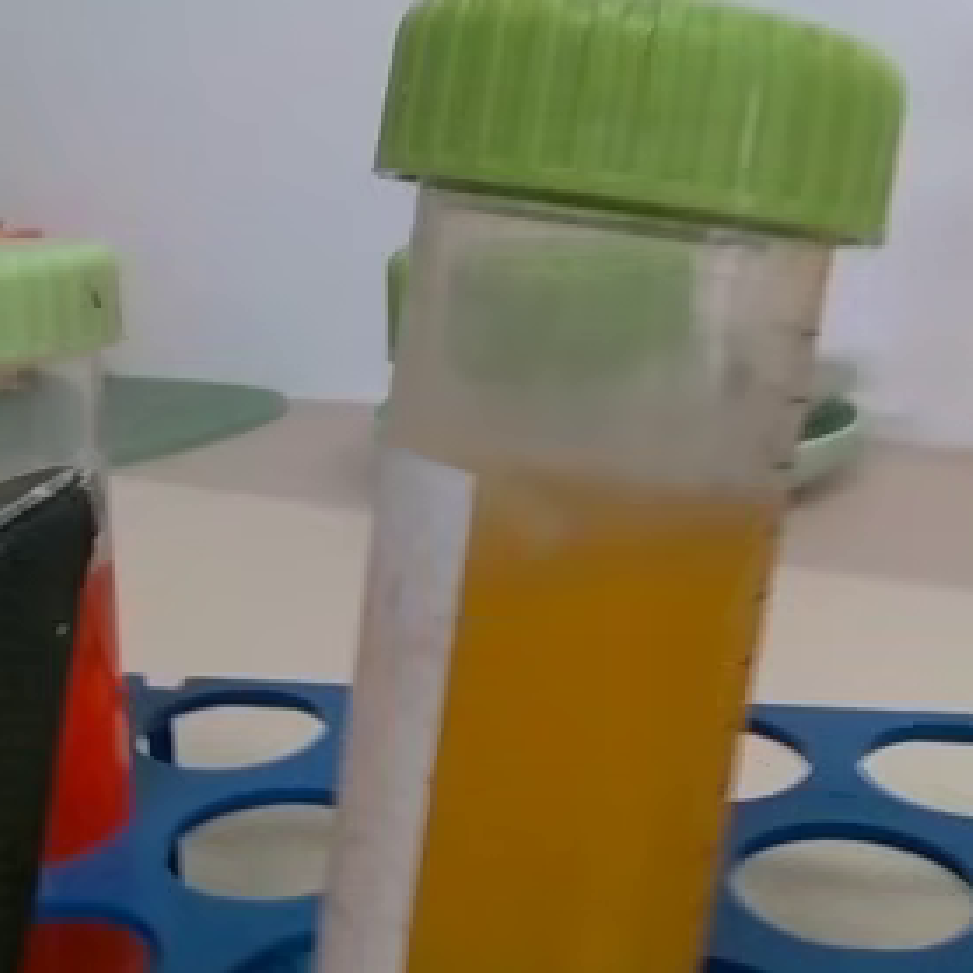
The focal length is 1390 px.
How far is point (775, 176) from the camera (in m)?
0.086
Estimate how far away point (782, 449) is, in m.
0.097
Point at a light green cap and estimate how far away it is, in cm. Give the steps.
Position in the image: (572, 96)
Opposite edges: (393, 67), (896, 139)
Apparent size = √((896 − 393)² + (139 − 67)²) = 508 px
True size ≈ 3.4 cm
Distance = focal length × true size ÷ apparent size = 1390 × 3.4 ÷ 508 = 9.3 cm
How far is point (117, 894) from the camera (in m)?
0.159
